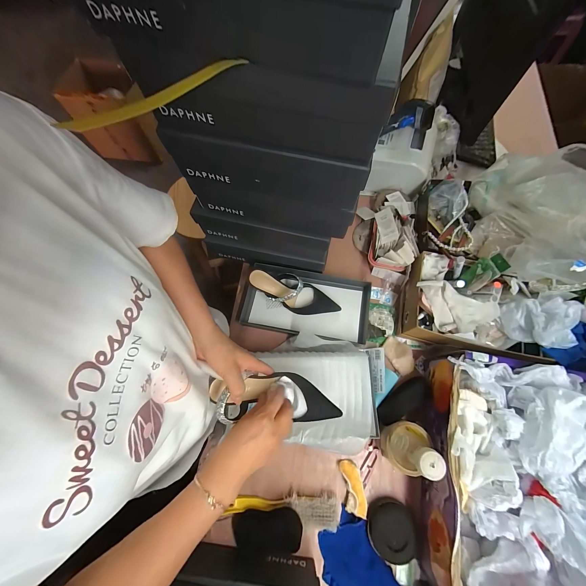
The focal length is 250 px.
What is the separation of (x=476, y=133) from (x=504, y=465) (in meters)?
0.815

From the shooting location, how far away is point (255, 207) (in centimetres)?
47.0

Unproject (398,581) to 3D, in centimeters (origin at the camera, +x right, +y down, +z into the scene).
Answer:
(19.8, 54.1, 47.6)

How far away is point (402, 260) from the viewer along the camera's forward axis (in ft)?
1.977

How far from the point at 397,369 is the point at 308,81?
0.561m

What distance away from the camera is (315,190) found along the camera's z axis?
390 millimetres

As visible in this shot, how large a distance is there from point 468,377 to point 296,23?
0.576m

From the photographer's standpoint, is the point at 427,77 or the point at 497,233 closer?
the point at 497,233

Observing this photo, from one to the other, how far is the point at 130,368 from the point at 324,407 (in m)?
0.330

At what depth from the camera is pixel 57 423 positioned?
0.180 m

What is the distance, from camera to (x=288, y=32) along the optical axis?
0.832 ft

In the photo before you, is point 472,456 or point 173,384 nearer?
point 173,384

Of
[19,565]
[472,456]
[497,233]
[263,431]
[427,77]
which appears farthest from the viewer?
[427,77]

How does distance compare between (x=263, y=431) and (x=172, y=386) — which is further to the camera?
(x=263, y=431)

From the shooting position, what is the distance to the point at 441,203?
645 mm

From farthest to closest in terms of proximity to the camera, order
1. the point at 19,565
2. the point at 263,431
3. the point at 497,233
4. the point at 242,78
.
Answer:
the point at 497,233 > the point at 263,431 > the point at 242,78 > the point at 19,565

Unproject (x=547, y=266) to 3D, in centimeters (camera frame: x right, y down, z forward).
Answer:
(46.0, -4.7, 45.8)

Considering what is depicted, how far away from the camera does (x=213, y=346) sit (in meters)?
0.364

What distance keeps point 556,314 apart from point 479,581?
463 millimetres

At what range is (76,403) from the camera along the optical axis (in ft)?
0.637

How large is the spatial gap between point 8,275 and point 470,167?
3.424 ft

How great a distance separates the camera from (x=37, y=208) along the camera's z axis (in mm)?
179

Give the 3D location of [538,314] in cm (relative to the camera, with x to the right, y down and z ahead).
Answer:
(48.4, 4.2, 50.0)
